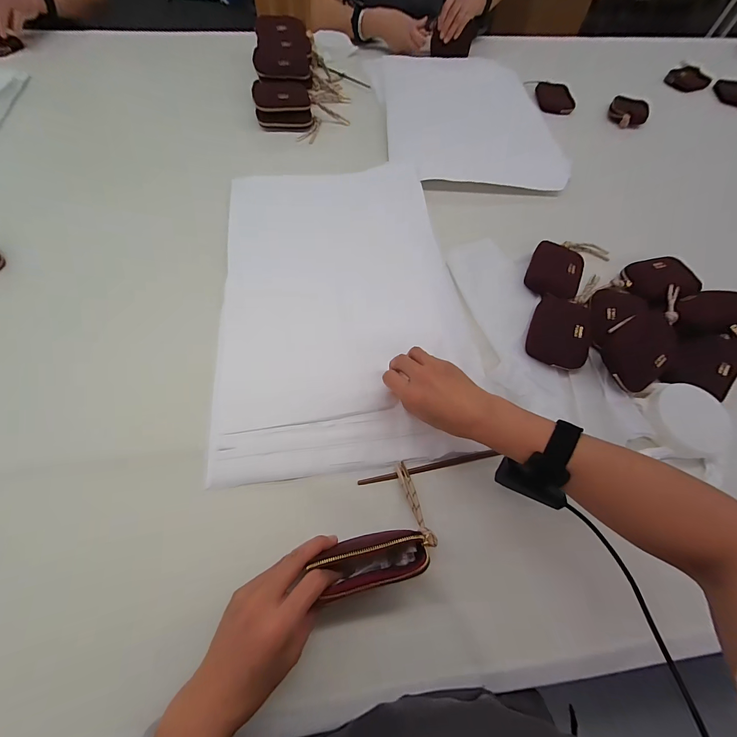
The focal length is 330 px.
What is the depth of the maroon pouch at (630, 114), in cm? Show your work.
Opposite edges: (607, 112), (649, 112)
True span ≈ 11.1 cm
Span in pixels = 649 − 607 = 42 px
Depth = focal length × true span / span in pixels = 330 × 11.1 / 42 = 87.2 cm
